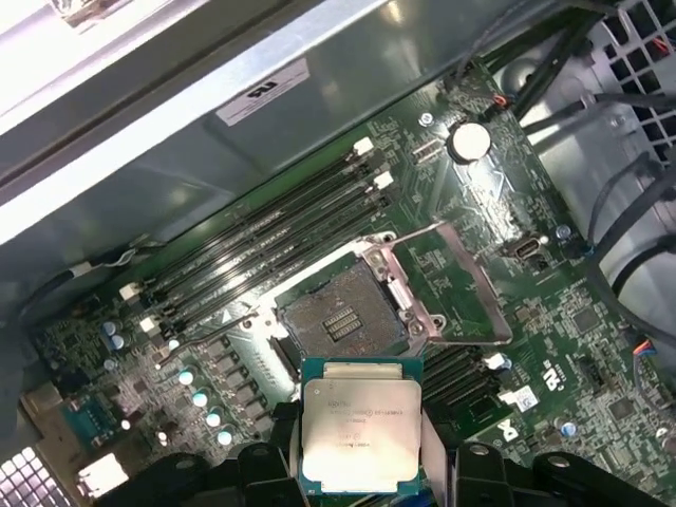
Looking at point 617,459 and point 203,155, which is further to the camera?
point 617,459

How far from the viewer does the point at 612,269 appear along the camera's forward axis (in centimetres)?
25.2

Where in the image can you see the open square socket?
[336,317]

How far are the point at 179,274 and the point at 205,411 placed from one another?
8.3 centimetres

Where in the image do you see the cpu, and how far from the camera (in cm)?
[361,438], 14.6 cm

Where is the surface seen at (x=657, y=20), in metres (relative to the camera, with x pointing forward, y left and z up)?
(0.197, -0.152, 0.113)

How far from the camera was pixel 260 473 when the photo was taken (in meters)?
0.096

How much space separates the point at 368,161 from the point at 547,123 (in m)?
0.113

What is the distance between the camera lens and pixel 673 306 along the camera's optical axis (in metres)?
0.254

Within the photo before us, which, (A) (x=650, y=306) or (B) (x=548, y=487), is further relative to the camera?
(A) (x=650, y=306)

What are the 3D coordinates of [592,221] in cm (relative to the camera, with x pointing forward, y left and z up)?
(25.0, -15.3, 2.3)

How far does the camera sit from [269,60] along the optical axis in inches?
3.44

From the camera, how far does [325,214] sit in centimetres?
23.4

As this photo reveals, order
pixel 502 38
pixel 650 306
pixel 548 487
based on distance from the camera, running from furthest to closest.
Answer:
pixel 650 306
pixel 502 38
pixel 548 487

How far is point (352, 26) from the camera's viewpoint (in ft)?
0.292

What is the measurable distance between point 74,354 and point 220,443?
0.331ft

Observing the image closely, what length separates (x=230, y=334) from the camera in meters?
0.242

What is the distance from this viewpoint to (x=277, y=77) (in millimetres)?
120

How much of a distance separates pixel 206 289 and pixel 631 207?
8.51 inches
